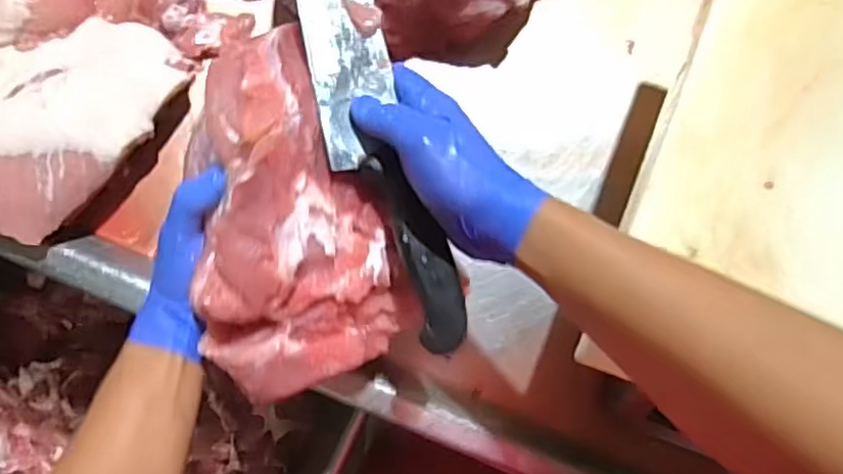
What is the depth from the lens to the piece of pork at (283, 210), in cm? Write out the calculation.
Edges: (220, 51), (355, 370)
Actual size across the line of sight ≈ 21.8 cm
Apparent size = sqrt((355 - 220)^2 + (370 - 51)^2) = 346 px
Focal length ≈ 660 px
Distance = focal length * actual size / apparent size = 660 * 21.8 / 346 = 41.6 cm
